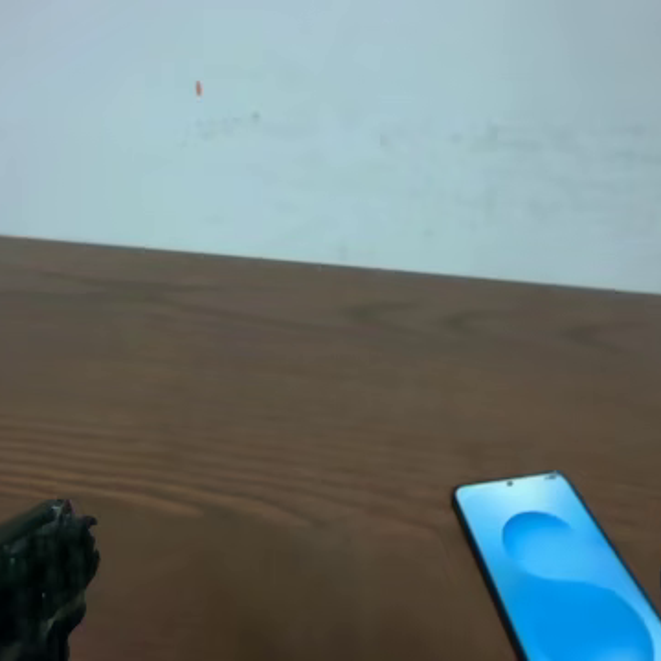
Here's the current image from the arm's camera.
Question: Moving forward 20 centimetres along where it's aimed, does the hand stay short of the phone near (577, 614)? Reply YES or NO.
Answer: NO

Question: What horizontal-and-vertical displacement aligns the gripper with the phone near (577, 614) (cm)? A rough figure will do. Don't use digits.
Answer: nine centimetres to the right / eighteen centimetres down

